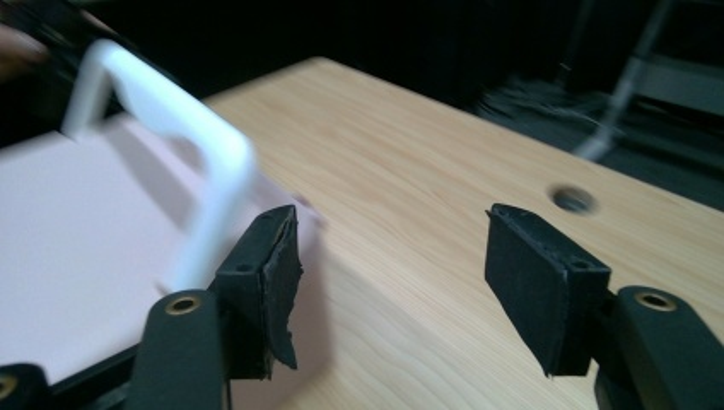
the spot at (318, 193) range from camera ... 440 millimetres
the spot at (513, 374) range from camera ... 275 millimetres
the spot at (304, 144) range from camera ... 522 millimetres
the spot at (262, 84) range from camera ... 675 millimetres
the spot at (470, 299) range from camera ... 324 millimetres
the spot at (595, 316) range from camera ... 68 millimetres
